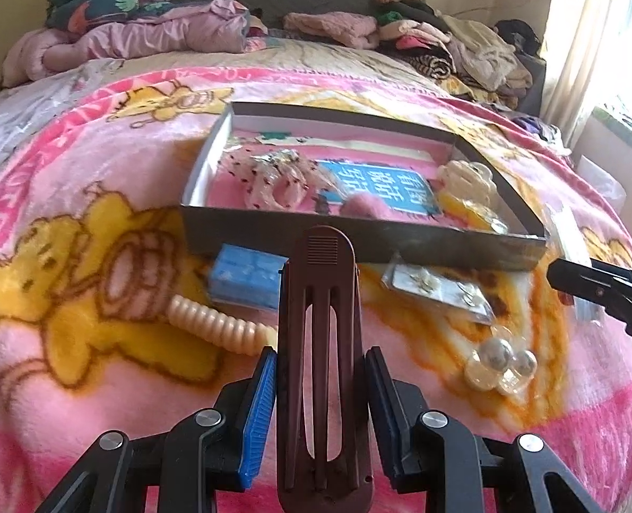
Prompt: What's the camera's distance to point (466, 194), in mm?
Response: It's 310 millimeters away.

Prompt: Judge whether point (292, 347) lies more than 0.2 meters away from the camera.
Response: Nope.

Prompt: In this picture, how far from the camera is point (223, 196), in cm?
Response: About 26.8 centimeters.

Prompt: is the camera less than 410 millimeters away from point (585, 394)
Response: Yep.

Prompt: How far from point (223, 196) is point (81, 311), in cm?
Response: Somewhere around 15.1 centimeters.

